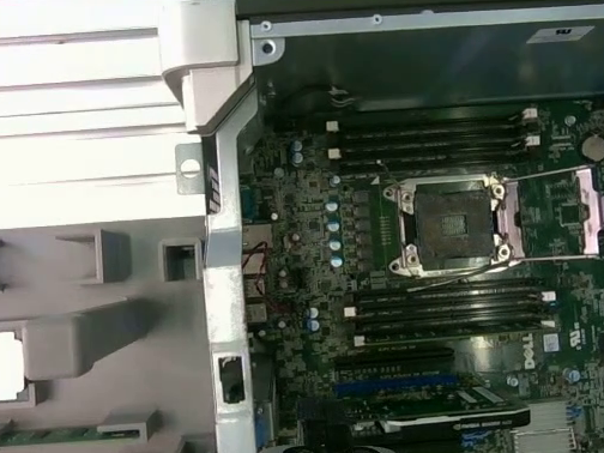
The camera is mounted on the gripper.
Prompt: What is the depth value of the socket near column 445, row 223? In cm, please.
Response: roughly 36.0cm

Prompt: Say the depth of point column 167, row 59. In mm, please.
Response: roughly 215mm

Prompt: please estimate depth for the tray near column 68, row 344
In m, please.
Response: roughly 0.224m

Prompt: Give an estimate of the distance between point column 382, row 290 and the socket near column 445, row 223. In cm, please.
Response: roughly 7.0cm

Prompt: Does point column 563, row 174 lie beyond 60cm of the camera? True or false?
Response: false

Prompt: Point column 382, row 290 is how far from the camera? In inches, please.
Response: roughly 13.9in

